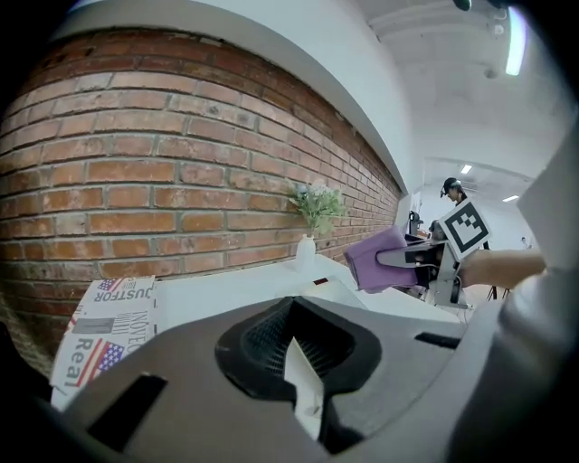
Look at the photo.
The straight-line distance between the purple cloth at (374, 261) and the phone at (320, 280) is twelve centimetres.
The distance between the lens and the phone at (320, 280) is twenty-eight centimetres.
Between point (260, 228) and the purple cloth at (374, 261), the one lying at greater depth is point (260, 228).
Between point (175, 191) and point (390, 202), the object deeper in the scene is point (390, 202).
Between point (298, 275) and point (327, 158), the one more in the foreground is point (298, 275).
